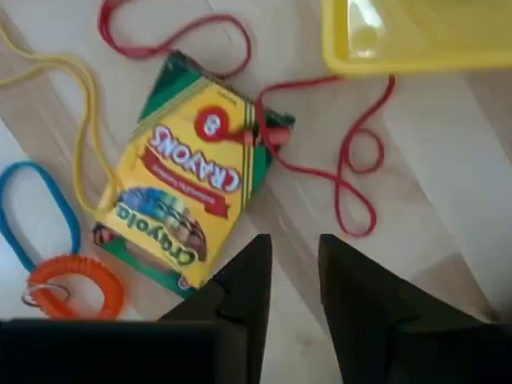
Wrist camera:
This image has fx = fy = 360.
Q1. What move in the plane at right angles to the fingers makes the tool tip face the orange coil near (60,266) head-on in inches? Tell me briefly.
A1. That's 4.9 in to the left and 2.3 in down.

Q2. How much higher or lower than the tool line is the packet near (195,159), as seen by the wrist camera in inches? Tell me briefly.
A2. I'd say 0.2 in up.

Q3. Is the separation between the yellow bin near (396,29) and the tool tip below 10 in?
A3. yes

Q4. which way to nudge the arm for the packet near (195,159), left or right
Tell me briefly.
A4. I'd say left.

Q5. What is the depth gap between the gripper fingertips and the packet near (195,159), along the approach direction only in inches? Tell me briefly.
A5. Something like 3.0 in.

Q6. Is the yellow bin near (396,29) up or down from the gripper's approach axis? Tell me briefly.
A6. Move the gripper up.

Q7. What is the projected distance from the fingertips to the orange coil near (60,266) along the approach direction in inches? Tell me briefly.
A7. 3.1 in in the pointing direction.

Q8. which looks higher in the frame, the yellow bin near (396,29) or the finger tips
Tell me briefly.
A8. The yellow bin near (396,29) is higher in the frame.

